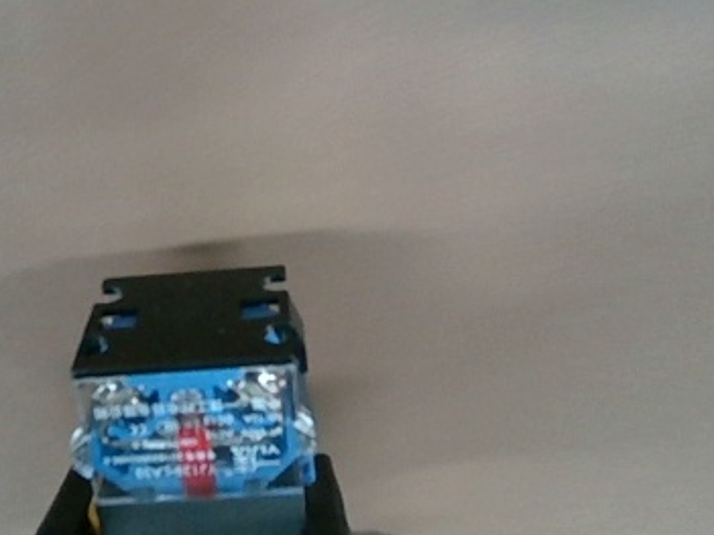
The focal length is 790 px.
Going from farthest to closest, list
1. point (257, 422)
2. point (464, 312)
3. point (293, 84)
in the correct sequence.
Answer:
point (464, 312) → point (293, 84) → point (257, 422)

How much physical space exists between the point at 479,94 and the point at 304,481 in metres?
0.075

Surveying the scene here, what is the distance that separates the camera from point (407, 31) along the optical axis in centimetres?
14.0

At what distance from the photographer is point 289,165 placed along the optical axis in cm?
14.7

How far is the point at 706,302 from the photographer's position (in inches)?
6.99

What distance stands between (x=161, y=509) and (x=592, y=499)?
115 millimetres

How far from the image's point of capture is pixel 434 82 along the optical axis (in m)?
0.145

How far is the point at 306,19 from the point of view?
0.136 meters

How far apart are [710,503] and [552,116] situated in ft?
0.358

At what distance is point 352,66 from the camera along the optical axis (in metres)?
0.141

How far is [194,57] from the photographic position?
135 mm

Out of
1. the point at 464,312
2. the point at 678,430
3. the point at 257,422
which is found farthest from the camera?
the point at 678,430

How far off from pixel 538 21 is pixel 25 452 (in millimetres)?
135

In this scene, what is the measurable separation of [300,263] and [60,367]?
0.054 metres

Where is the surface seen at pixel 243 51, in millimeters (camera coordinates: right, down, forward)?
(-20, -38, 136)

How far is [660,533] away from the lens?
0.676 feet

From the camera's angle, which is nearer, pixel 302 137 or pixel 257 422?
pixel 257 422

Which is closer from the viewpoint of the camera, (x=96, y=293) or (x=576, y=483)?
(x=96, y=293)

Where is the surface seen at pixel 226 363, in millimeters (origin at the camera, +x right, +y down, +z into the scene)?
(-19, 14, 115)

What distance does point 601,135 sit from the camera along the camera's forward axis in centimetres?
15.6

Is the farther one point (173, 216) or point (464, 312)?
point (464, 312)

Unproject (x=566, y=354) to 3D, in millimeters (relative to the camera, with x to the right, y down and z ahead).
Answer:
(44, 18, 178)

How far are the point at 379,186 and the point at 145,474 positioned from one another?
68 mm
